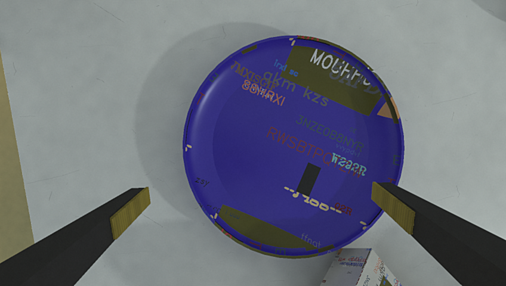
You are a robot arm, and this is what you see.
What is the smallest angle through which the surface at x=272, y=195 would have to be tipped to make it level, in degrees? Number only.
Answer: 0
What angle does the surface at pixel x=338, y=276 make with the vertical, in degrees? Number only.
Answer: 0
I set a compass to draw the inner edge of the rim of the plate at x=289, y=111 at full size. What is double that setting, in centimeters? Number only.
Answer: 19.5
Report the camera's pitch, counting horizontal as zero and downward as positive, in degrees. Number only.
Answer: 87
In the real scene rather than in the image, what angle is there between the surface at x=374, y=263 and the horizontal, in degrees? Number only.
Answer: 32
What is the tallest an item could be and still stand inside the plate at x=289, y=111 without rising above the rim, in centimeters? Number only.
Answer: 1.7
